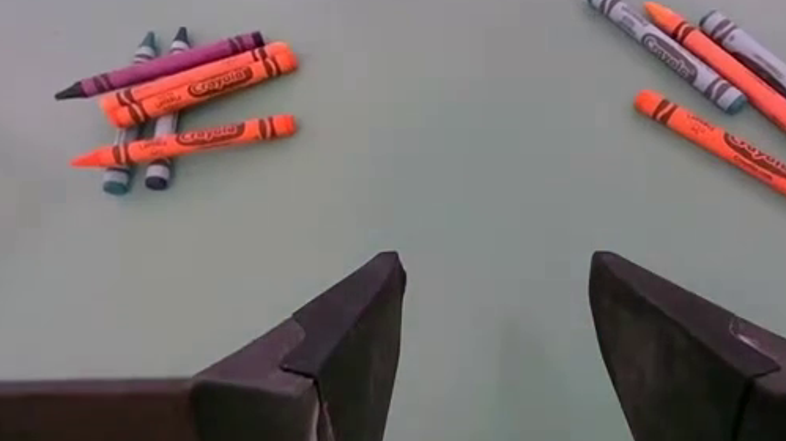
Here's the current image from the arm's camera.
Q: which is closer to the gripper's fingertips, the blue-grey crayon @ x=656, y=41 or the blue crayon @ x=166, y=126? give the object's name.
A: The blue-grey crayon.
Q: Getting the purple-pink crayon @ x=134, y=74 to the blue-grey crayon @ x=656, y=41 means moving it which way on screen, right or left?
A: Right.
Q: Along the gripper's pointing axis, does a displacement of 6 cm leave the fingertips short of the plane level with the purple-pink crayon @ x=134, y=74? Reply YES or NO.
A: YES.
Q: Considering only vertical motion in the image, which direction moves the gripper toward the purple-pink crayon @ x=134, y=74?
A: Up.
